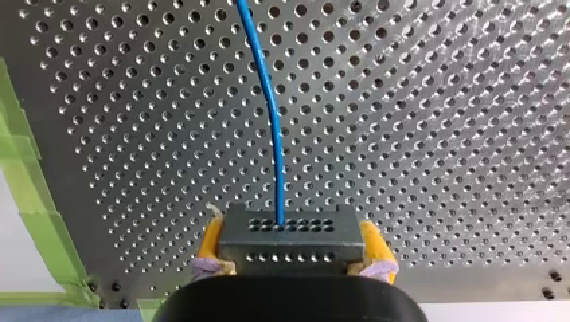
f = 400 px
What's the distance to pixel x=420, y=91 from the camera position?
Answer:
34cm
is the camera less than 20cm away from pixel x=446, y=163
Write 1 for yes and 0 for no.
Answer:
0
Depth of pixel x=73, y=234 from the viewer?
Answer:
44cm
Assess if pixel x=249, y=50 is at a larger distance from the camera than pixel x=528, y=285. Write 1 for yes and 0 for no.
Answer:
0
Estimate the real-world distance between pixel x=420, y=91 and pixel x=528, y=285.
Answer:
28cm
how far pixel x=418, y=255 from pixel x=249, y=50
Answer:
28cm
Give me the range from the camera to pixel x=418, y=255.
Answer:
44cm
